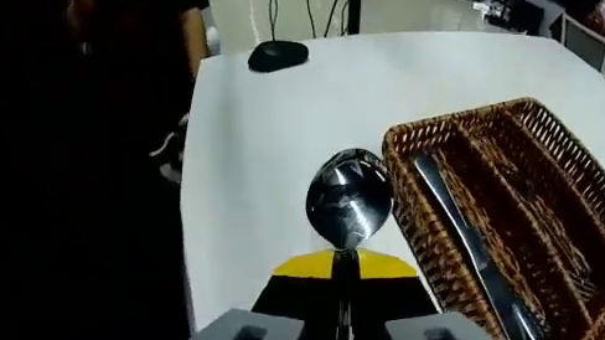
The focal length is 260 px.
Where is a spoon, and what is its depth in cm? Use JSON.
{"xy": [347, 200], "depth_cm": 12.1}
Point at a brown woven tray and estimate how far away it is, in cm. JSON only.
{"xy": [541, 187], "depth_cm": 22.6}
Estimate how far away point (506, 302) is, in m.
0.146
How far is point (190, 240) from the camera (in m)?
0.192
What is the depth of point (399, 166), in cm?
20.0
